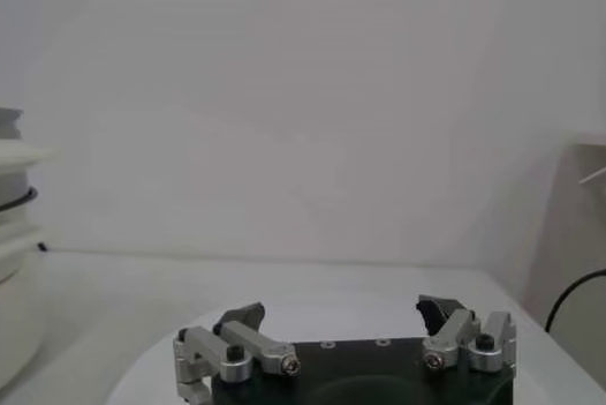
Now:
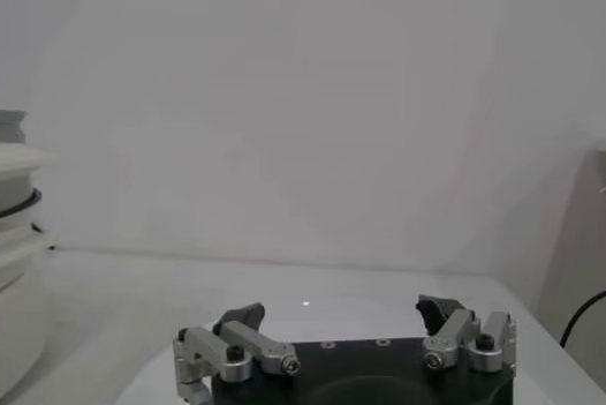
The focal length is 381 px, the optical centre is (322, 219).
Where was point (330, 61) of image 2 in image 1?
[316, 61]
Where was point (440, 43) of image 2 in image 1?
[423, 42]
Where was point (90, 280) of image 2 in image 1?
[82, 281]
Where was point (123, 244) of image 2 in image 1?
[115, 245]
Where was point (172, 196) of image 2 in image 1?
[163, 197]
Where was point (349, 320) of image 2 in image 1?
[341, 310]
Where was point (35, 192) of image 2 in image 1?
[31, 189]
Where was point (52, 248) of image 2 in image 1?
[45, 249]
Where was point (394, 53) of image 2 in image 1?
[379, 53]
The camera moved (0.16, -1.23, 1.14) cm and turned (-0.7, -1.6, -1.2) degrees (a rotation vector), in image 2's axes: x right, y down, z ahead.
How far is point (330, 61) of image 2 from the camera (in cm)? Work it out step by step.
Match in image 1: (316, 61)
Lens distortion: small
Corrected for the turn = (316, 61) rotated by (0.7, 1.6, 1.2) degrees = (330, 56)
Disparity in y = 56 − 61 = -5 px, too small to triangulate
Estimated depth ≈ 52.8 cm
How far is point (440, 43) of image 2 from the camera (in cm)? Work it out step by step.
Match in image 1: (423, 42)
Lens distortion: small
Corrected for the turn = (423, 42) rotated by (0.7, 1.6, 1.2) degrees = (439, 37)
Disparity in y = 37 − 43 = -6 px, too small to triangulate
Estimated depth ≈ 51.4 cm
